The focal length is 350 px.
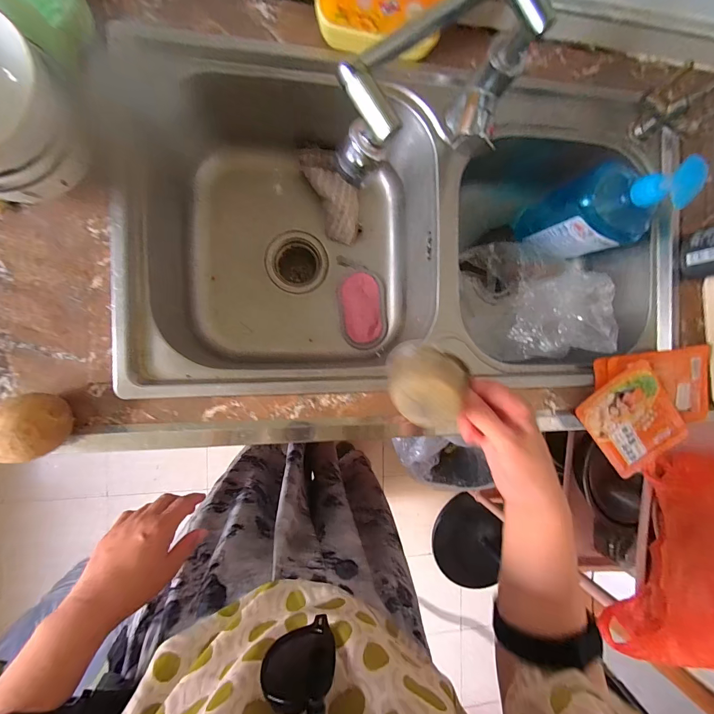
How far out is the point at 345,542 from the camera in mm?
460

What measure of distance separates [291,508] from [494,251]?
0.544 metres

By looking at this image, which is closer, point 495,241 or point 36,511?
point 495,241

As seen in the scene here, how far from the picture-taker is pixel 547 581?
290 millimetres

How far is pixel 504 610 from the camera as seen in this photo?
1.004 feet

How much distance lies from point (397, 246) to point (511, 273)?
21.4cm

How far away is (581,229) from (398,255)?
10.88 inches

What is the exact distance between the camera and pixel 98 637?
0.283 meters

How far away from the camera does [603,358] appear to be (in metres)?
0.512

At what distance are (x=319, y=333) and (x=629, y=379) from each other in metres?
0.483

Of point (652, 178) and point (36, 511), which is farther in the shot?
point (36, 511)

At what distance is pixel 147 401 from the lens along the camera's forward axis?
410 mm

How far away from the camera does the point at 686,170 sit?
38.0 cm

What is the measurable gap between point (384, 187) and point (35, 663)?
0.688 m

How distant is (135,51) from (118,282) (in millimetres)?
263

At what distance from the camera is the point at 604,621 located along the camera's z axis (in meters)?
0.649

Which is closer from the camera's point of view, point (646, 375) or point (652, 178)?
point (652, 178)

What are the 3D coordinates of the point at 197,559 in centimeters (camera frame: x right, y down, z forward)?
(-18.9, 24.0, 41.2)

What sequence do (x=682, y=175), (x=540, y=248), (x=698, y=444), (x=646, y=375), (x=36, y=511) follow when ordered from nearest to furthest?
(x=682, y=175) → (x=646, y=375) → (x=540, y=248) → (x=698, y=444) → (x=36, y=511)

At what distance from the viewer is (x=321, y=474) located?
2.153 ft

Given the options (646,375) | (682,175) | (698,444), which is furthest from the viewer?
(698,444)

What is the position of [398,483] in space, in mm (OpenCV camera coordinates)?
(158, 478, 1316)

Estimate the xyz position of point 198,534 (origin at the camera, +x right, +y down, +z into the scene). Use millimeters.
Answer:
(-181, 204, 399)
